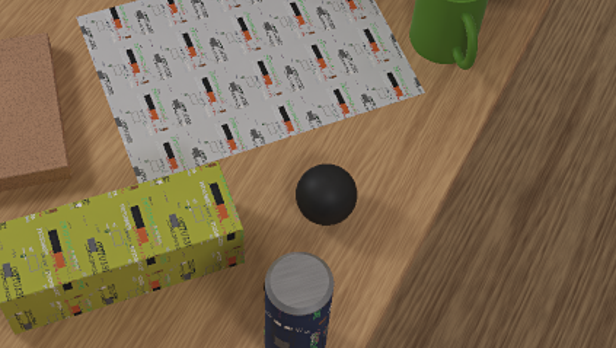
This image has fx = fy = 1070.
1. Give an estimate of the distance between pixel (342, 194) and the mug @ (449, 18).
~8.3in
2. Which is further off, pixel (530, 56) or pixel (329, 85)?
The more distant is pixel (530, 56).
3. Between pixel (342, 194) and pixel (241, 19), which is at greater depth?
Pixel (241, 19) is further.
